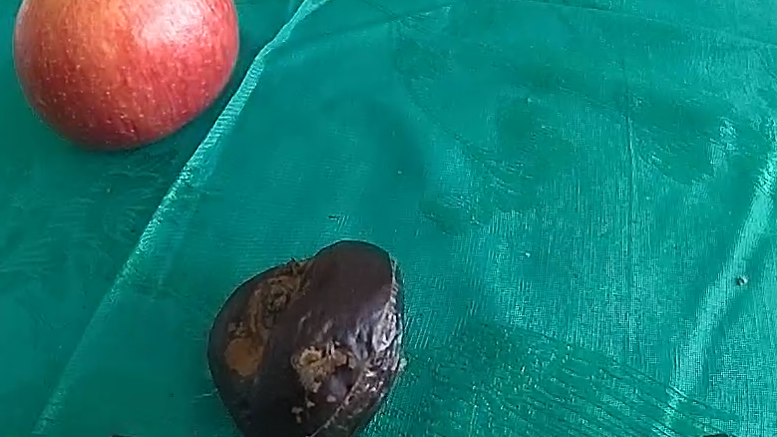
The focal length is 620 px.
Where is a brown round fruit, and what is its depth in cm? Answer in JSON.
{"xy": [303, 346], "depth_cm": 9.8}
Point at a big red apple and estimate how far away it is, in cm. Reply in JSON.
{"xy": [126, 36], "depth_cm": 13.2}
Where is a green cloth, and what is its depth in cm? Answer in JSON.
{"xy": [685, 167], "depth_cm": 16.0}
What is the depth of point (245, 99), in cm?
17.8
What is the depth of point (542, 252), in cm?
14.3
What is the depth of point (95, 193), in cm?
15.7
